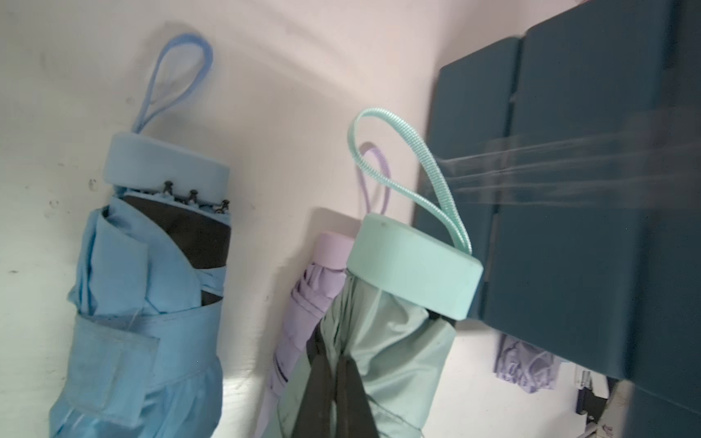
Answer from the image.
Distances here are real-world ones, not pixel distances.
The spot at pixel (512, 198) and the spot at pixel (549, 331) sit about 7.8 centimetres from each other.
From the camera's viewpoint, the farther of the spot at pixel (321, 123) and the spot at pixel (189, 191) is the spot at pixel (321, 123).
Seen from the camera, the spot at pixel (364, 92) lies at a depth of 22.8 centimetres.
Of the spot at pixel (426, 22) and the spot at pixel (512, 198), the shallower in depth is the spot at pixel (512, 198).
Of the spot at pixel (65, 66) and the spot at pixel (549, 331), the one nearer the lens is the spot at pixel (65, 66).
